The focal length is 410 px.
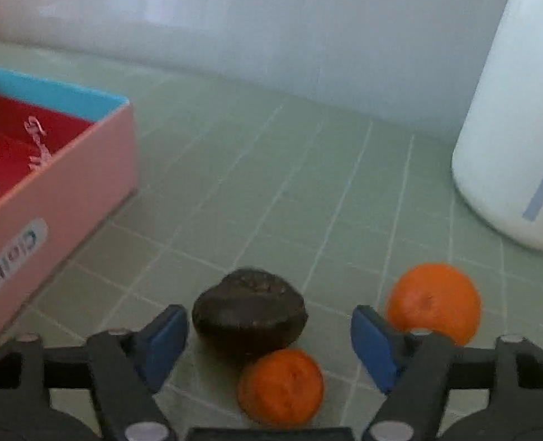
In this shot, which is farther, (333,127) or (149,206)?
(333,127)

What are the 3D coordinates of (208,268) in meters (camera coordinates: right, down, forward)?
(-0.032, 0.024, 0.209)

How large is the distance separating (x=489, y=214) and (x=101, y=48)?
44.7cm

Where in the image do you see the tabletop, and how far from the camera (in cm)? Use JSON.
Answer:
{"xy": [309, 170], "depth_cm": 28.4}

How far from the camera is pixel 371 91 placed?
36.2cm

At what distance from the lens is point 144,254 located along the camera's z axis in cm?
21.2

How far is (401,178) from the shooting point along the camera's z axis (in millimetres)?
290

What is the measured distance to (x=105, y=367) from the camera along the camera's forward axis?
0.077 meters

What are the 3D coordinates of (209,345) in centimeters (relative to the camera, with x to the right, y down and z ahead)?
(-2.7, 5.4, 17.5)

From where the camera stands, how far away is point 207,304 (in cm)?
16.2

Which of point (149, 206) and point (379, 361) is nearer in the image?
point (379, 361)

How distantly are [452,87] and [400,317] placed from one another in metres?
0.247

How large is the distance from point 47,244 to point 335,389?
0.147 meters

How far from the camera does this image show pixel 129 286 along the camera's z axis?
0.195 m

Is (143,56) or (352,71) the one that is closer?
(352,71)

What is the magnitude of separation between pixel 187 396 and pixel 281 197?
140 millimetres

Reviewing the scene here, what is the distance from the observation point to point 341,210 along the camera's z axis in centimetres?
25.5

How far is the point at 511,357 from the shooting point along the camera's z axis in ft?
0.252
